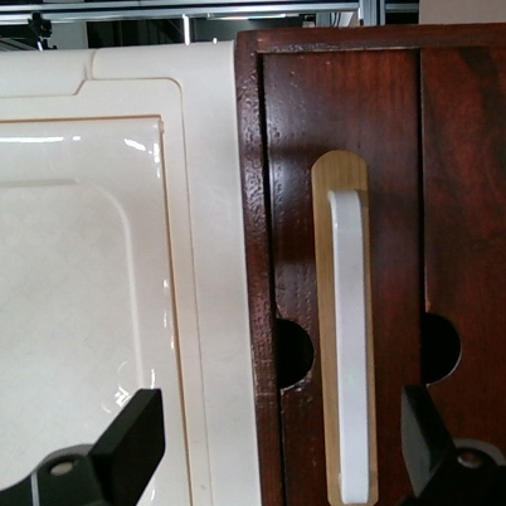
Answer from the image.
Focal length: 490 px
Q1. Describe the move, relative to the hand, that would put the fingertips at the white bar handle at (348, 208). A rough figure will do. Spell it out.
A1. Right three centimetres, up five centimetres, forward seven centimetres

